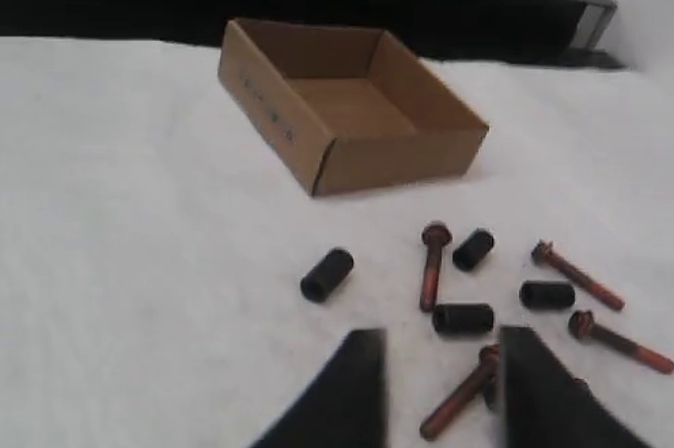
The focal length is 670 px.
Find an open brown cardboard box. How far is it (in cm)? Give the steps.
Pixel: (396, 162)
Edge pixels: (236, 103), (487, 123)
Size in pixels = √((487 - 236)² + (123 - 103)²) = 252 px
Real size ≈ 18.8 cm
Depth = focal length × real size / size in pixels = 670 × 18.8 / 252 = 50.0 cm
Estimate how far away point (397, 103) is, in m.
0.577
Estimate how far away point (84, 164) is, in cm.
38.9
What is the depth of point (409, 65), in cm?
56.0
